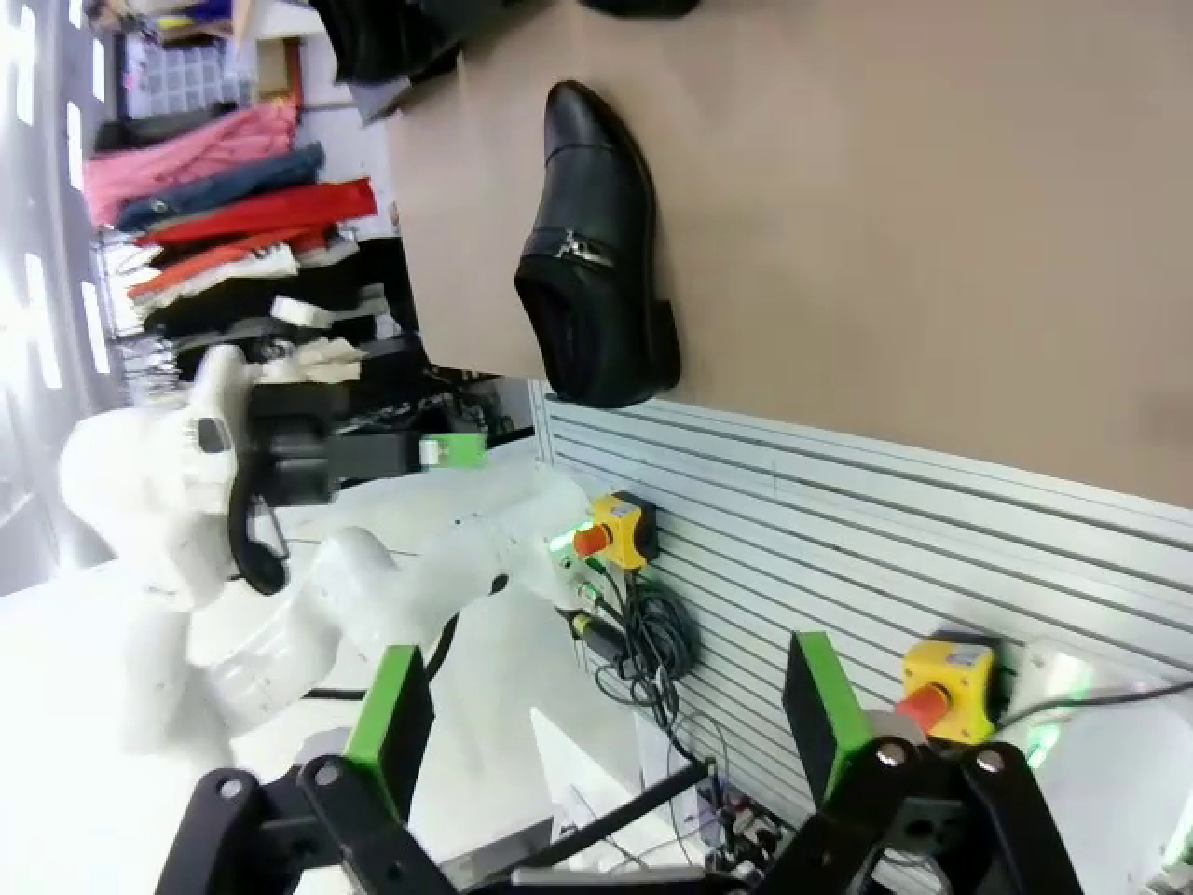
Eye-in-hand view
- Could you tell me whether the lone shoe would fit into a gap 9.8 in wide?
- yes
- What distance separates the lone shoe from the camera?
- From the lens, the lone shoe is about 18.8 in away.
